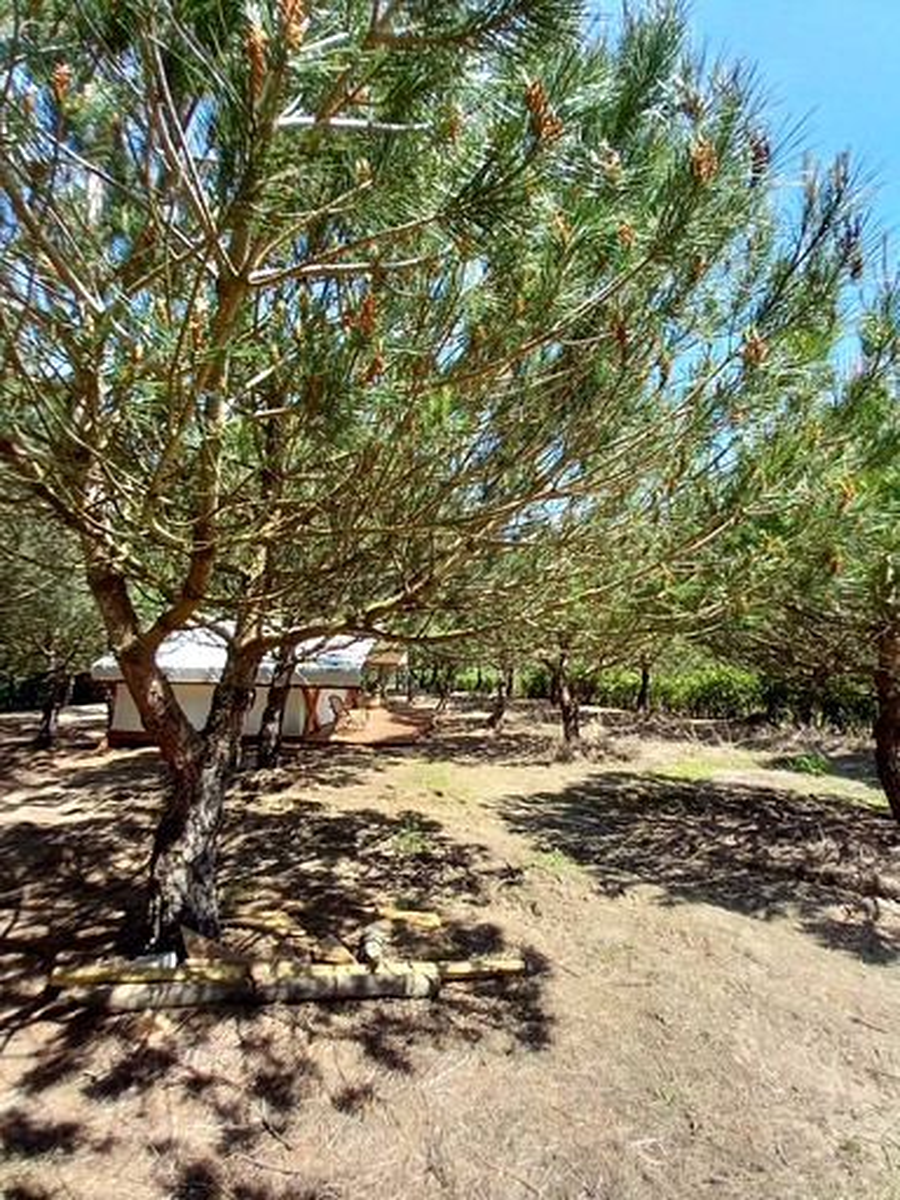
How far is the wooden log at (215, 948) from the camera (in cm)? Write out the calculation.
Edges: (180, 931), (248, 962)
Real size: about 40.1 cm
Size in the image = sqrt((248 - 180)^2 + (962 - 931)^2) = 75 px
Focal length: about 690 px
Distance from the camera = focal length * real size / size in the image = 690 * 40.1 / 75 = 368.9 cm
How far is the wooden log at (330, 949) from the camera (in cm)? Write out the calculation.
Edges: (310, 954), (354, 954)
Real size: about 25.5 cm
Size in the image = 354 - 310 = 44 px
Distance from the camera = focal length * real size / size in the image = 690 * 25.5 / 44 = 399.9 cm
